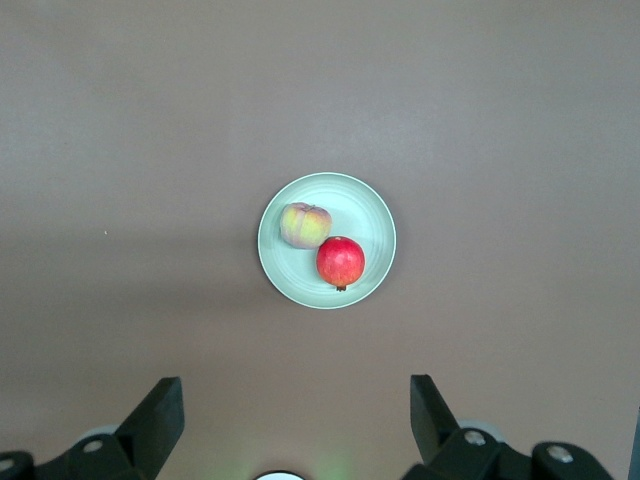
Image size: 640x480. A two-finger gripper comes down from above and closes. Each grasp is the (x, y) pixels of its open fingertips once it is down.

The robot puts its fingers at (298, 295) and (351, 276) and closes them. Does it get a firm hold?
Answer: No

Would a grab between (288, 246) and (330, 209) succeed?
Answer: Yes

